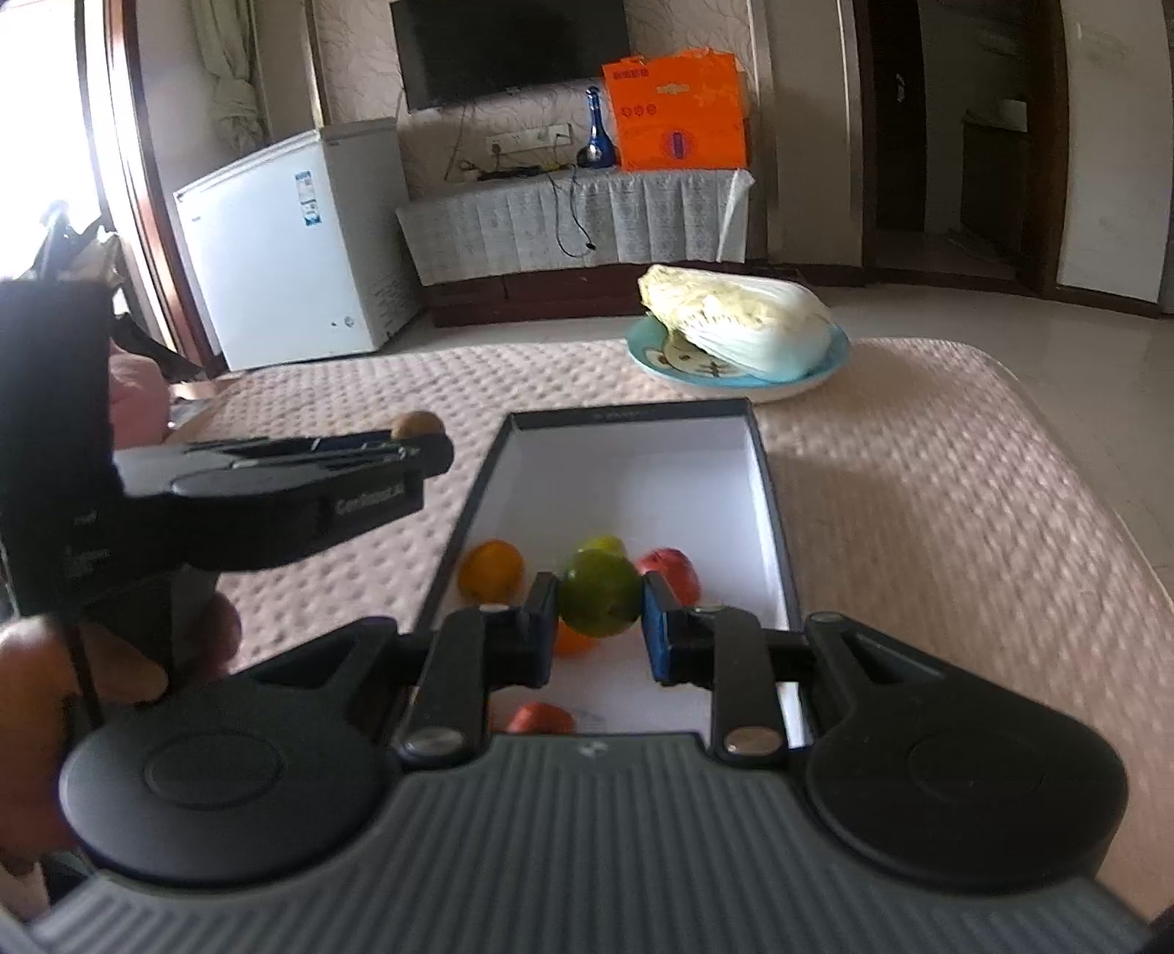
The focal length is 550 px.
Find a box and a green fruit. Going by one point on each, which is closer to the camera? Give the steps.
Box: at (654, 475), depth ≈ 36.7 cm
Green fruit: at (601, 591), depth ≈ 13.1 cm
Comparison: 13.1 < 36.7
Answer: green fruit
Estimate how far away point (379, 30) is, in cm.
164.2
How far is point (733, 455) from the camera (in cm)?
37.4
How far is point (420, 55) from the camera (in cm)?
165.1
